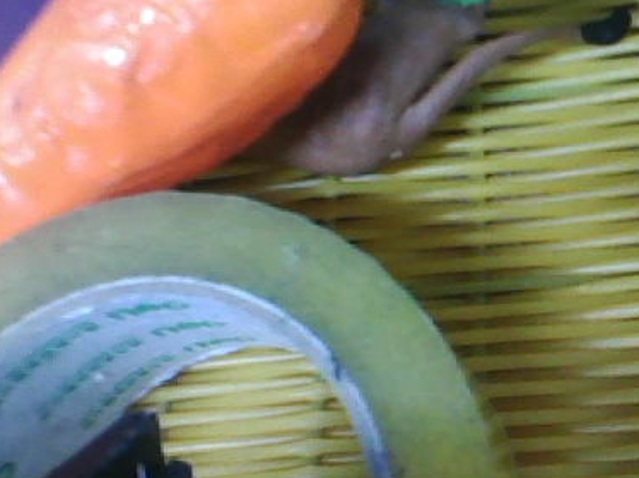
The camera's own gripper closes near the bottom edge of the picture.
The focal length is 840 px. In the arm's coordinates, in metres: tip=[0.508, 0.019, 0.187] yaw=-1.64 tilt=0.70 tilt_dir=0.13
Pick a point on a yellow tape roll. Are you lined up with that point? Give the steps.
Yellow tape roll: at (31, 350)
Spot straight below the gripper: (448, 468)
Gap right in the picture ~ -0.070 m
Gap up in the picture ~ 0.020 m
Picture right, in the arm's axes = (cos(yaw), sin(yaw)) = (cos(-1.64), sin(-1.64)) = (-0.069, -0.998)
Picture up, in the arm's axes = (-sin(yaw), cos(yaw)) = (0.998, -0.069)
Move = gap right * picture right + gap up * picture up = -0.070 * (-0.069, -0.998) + 0.020 * (0.998, -0.069) = (0.025, 0.068) m
Target = tip + move = (0.508, 0.019) + (0.025, 0.068) = (0.533, 0.087) m
Distance to move = sqrt(0.025**2 + 0.068**2) = 0.072 m
Lined up (within 0.02 m)? 0.072 >= 0.02, so no
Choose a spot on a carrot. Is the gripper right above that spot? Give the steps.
Carrot: at (214, 9)
Spot straight below the gripper: (448, 468)
Gap right in the picture ~ -0.034 m
Gap up in the picture ~ 0.071 m
Picture right, in the arm's axes = (cos(yaw), sin(yaw)) = (cos(-1.64), sin(-1.64)) = (-0.069, -0.998)
Picture up, in the arm's axes = (-sin(yaw), cos(yaw)) = (0.998, -0.069)
Move = gap right * picture right + gap up * picture up = -0.034 * (-0.069, -0.998) + 0.071 * (0.998, -0.069) = (0.073, 0.029) m
Target = tip + move = (0.508, 0.019) + (0.073, 0.029) = (0.581, 0.048) m
Distance to move = sqrt(0.073**2 + 0.029**2) = 0.079 m
Lined up (within 0.02 m)? 0.079 >= 0.02, so no
